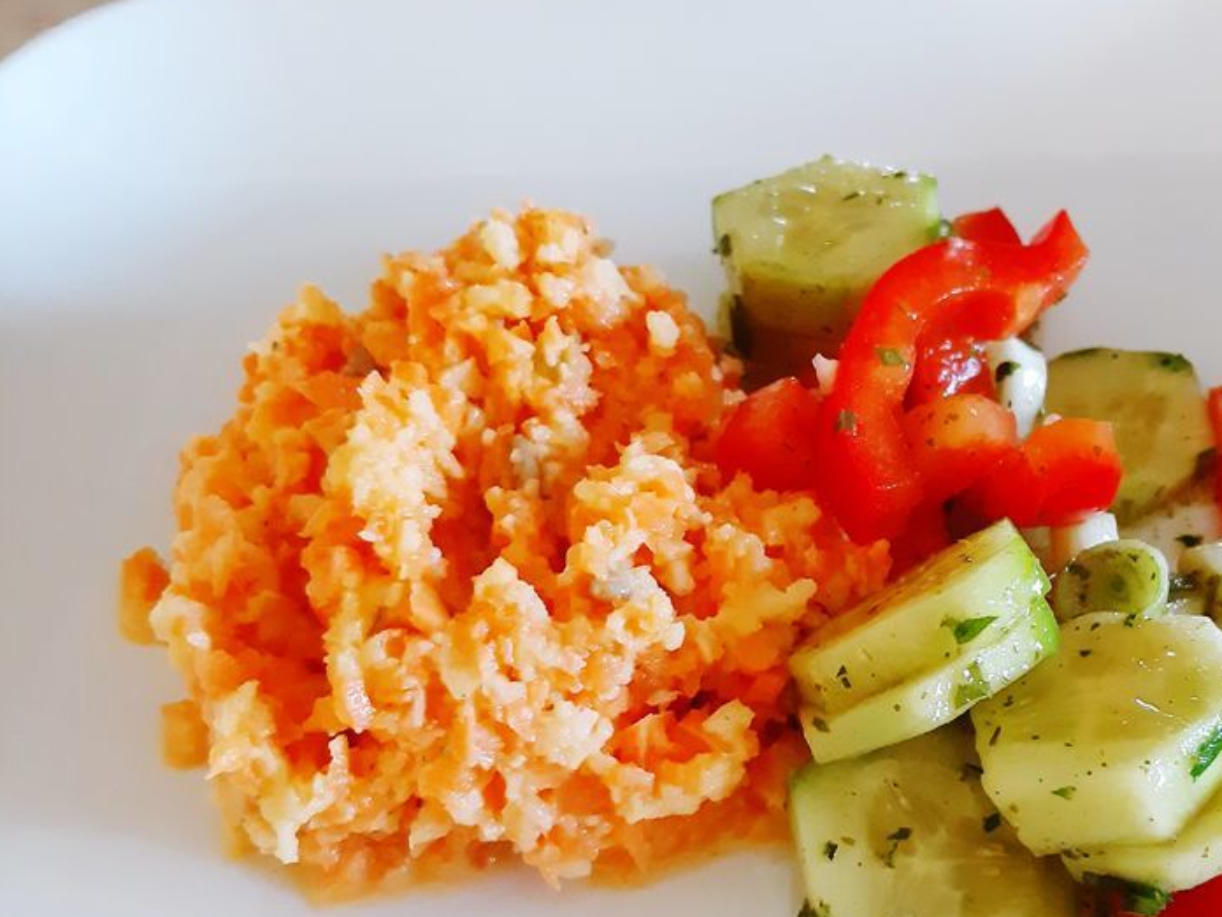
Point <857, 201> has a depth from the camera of 36 cm.
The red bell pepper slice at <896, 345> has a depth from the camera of 33 cm.
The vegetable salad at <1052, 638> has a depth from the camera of 31 cm.
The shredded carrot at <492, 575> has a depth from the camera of 31 cm.
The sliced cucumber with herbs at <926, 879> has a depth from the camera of 30 cm.
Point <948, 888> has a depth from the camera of 30 cm.
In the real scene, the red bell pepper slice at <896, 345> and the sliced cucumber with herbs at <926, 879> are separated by 8 cm, point to point.
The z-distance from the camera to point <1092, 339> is 37 cm.
